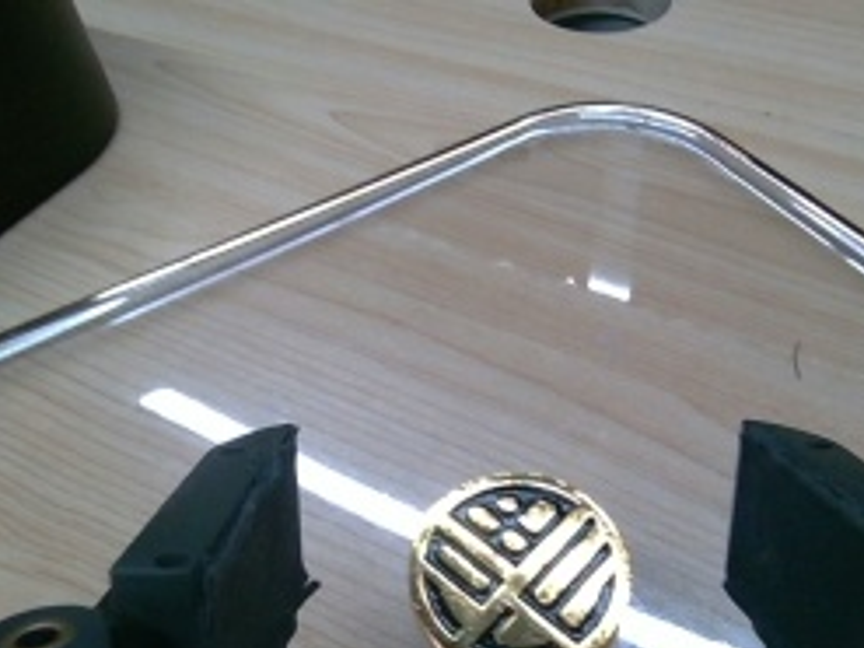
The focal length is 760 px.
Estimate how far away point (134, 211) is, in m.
0.215
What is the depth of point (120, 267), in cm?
20.2
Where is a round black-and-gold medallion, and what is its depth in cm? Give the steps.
Position in the image: (519, 548)
Endpoints: (414, 579), (627, 579)
Size in the image = 627 - 414 = 213 px
Physical size ≈ 3.1 cm
Depth = focal length * physical size / size in the image = 760 * 3.1 / 213 = 11.1 cm
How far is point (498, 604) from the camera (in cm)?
10.9
